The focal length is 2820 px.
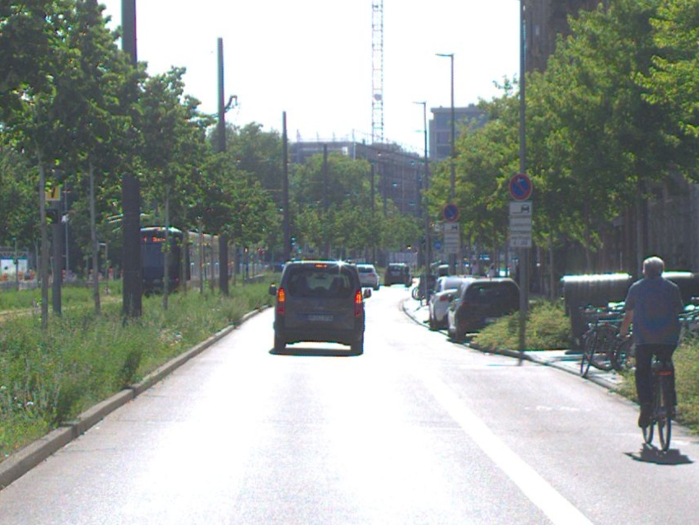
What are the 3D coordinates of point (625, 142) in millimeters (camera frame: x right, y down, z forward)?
(5568, -2411, 57022)

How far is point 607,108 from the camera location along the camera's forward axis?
188 feet

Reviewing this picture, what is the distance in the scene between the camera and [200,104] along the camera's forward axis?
56.6 metres

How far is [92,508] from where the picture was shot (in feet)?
59.8

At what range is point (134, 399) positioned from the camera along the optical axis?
30959 millimetres

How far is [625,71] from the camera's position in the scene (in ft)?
188

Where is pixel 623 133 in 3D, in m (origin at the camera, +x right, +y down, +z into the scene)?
(5.53, -2.59, 57.04)

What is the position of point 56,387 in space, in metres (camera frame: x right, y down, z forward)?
(-2.74, 1.16, 26.33)

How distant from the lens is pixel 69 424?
25.0 metres

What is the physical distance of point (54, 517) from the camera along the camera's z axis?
17.6m

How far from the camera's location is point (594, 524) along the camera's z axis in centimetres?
1798

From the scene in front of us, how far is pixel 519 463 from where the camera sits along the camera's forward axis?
2359 centimetres
